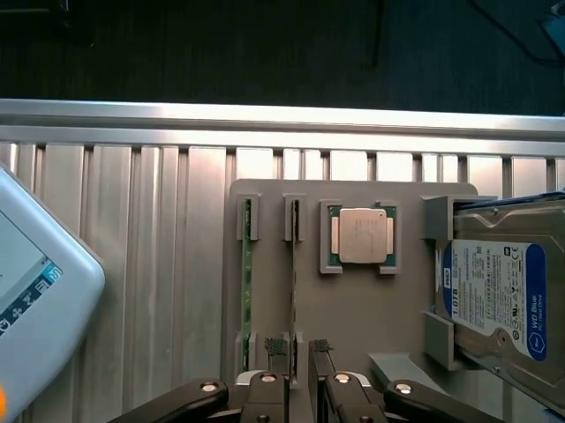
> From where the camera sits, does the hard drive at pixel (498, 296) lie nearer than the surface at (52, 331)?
yep
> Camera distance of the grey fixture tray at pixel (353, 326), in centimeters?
28.3
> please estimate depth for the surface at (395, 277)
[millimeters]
286
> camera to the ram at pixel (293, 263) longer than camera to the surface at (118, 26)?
nope
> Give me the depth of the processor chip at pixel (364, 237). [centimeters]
27.2
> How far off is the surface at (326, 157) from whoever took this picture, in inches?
11.9
